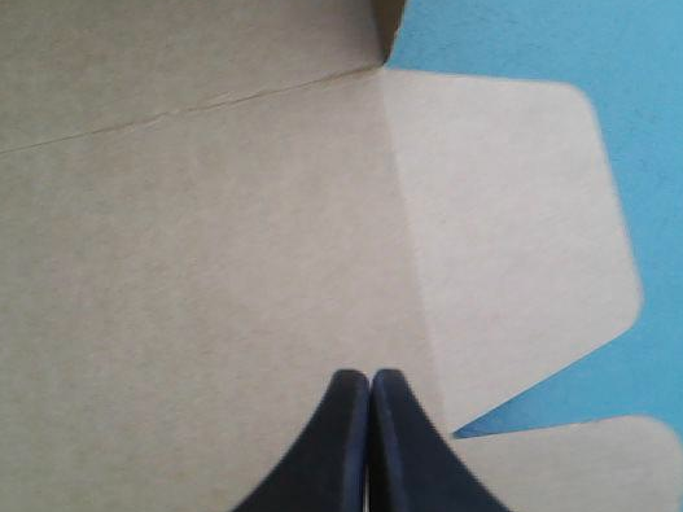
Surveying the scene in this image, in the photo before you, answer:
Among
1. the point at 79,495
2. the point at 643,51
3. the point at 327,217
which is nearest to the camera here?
the point at 79,495

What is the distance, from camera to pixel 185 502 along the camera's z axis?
314mm

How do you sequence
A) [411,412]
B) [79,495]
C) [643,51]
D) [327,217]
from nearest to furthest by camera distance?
[411,412], [79,495], [327,217], [643,51]

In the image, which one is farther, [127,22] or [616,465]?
[127,22]

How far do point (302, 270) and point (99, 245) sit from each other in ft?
0.36

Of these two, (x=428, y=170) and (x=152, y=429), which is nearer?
(x=152, y=429)

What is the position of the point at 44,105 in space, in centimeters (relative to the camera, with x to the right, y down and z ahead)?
(-17.4, -8.8, 38.4)

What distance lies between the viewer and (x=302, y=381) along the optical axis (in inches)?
13.35

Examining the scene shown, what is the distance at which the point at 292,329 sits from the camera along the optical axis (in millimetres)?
349

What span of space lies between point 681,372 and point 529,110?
18.3 cm

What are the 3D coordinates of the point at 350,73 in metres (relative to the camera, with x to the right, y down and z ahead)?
(0.006, -0.118, 0.412)

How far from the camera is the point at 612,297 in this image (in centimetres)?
37.3

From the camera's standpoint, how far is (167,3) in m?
0.42

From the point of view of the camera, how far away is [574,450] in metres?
0.34

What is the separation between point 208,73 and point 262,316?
0.16m

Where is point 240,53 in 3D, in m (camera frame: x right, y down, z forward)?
(-0.064, -0.129, 0.410)

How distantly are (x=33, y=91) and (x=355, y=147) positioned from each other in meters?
0.19

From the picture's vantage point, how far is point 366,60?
16.42 inches

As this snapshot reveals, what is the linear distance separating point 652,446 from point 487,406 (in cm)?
9.1

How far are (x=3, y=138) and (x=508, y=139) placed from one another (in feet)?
0.99

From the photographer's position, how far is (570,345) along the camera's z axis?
36.0 cm

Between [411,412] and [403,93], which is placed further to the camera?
[403,93]

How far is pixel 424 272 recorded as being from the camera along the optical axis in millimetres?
367
